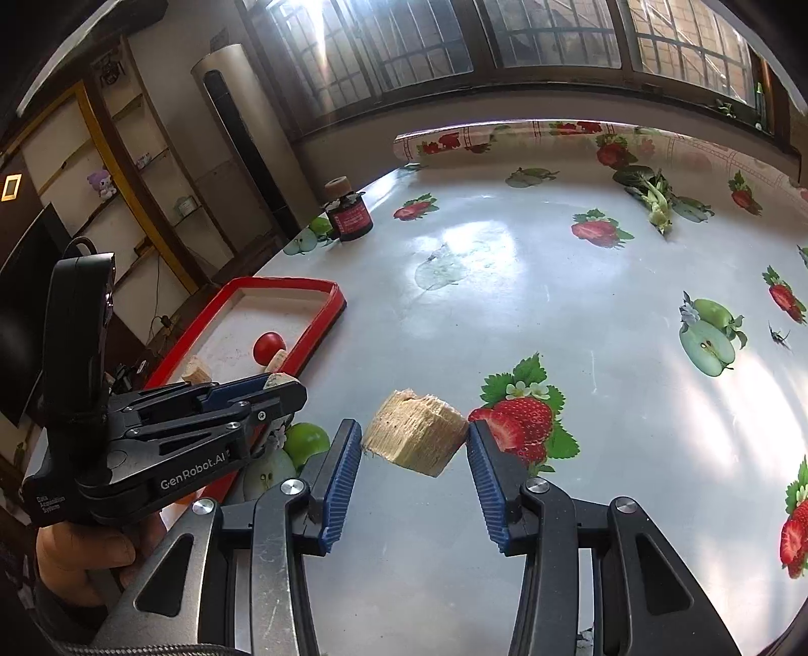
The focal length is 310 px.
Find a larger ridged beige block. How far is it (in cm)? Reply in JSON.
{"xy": [413, 431], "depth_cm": 10.8}
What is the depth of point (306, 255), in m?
0.45
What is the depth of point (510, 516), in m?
0.07
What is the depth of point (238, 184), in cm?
165.9
